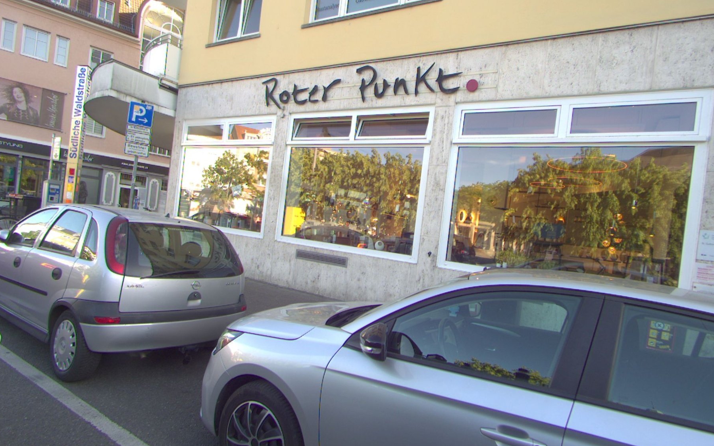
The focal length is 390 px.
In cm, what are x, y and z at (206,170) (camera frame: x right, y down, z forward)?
(-414, -139, 1098)

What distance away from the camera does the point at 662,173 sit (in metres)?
9.03

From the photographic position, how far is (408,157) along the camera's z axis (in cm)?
1280

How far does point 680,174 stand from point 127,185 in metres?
28.2

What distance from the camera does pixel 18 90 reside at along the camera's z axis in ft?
72.0

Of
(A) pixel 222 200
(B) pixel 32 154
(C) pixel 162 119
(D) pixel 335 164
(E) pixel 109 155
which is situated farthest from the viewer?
(E) pixel 109 155

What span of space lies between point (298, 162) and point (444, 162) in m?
3.48

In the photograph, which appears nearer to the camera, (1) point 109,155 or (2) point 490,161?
(2) point 490,161

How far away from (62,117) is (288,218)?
2194 cm

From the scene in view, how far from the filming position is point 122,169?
24947mm

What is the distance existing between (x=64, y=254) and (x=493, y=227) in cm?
1005

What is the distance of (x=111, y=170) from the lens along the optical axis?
24.6 metres

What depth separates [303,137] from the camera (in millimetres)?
8670

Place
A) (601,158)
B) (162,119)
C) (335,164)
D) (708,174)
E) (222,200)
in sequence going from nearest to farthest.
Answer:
(708,174) < (601,158) < (222,200) < (162,119) < (335,164)

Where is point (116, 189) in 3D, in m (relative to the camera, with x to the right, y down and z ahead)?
(-14.95, -1.98, 24.87)

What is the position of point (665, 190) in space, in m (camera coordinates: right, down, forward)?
(6.63, -0.66, 8.24)

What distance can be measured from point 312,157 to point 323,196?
5.57m

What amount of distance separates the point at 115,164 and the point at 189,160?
1776 centimetres

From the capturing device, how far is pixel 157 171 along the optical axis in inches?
1029

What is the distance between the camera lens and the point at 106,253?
327 cm

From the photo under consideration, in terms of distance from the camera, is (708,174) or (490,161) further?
(490,161)

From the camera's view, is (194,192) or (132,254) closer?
(132,254)

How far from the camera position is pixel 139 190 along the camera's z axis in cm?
2572
